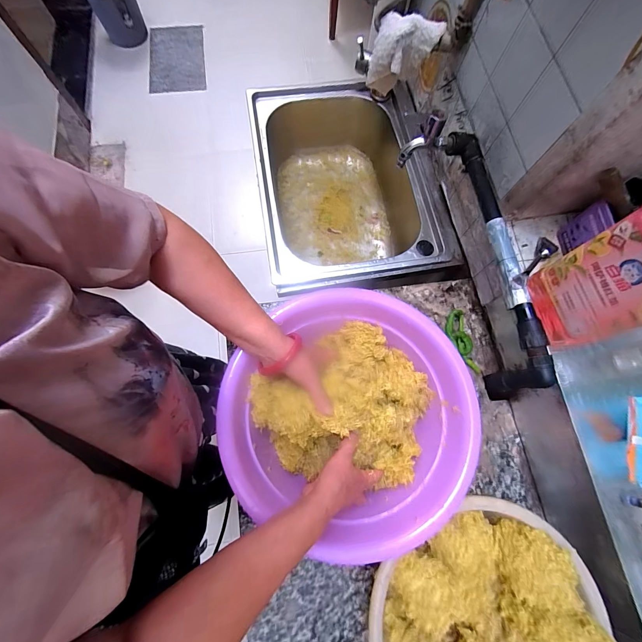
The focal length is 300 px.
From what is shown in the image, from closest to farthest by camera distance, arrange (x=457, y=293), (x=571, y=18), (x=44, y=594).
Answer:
(x=44, y=594)
(x=571, y=18)
(x=457, y=293)

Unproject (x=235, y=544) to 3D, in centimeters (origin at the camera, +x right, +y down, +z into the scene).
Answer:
(-9.0, 23.6, 31.2)

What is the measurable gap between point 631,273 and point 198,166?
5.534 feet

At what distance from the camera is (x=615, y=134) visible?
0.34 meters

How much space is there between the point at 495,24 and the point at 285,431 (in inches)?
26.57

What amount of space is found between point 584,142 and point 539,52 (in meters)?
0.14

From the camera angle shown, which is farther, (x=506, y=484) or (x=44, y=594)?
(x=506, y=484)

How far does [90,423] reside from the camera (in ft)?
0.70

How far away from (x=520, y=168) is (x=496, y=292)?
198 millimetres

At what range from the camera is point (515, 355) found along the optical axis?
0.52 meters

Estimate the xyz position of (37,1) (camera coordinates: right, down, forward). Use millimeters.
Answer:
(-1412, -1586, 1517)

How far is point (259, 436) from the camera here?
0.46 metres

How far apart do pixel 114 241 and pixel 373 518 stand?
45.5cm

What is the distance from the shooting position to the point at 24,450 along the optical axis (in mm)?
137

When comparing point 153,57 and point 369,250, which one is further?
point 153,57

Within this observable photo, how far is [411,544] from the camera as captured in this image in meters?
0.38

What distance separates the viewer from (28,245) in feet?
0.62

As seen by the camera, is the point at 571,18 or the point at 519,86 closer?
the point at 571,18

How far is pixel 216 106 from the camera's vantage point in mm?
1522

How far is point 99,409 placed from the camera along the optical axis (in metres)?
0.22

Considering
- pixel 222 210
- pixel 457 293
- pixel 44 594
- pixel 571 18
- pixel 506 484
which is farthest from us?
pixel 222 210

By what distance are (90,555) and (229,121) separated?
1774mm

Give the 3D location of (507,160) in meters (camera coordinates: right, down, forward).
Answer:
(0.289, -0.250, 0.478)
